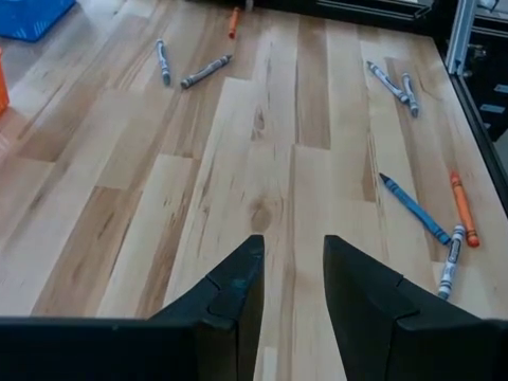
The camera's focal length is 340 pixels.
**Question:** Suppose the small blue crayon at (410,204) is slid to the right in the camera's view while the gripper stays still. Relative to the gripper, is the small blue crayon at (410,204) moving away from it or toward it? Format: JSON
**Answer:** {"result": "away from it"}

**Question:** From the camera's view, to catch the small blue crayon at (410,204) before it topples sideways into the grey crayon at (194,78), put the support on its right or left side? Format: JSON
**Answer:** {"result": "left"}

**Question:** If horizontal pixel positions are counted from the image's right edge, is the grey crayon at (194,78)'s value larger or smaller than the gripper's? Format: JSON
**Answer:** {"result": "larger"}

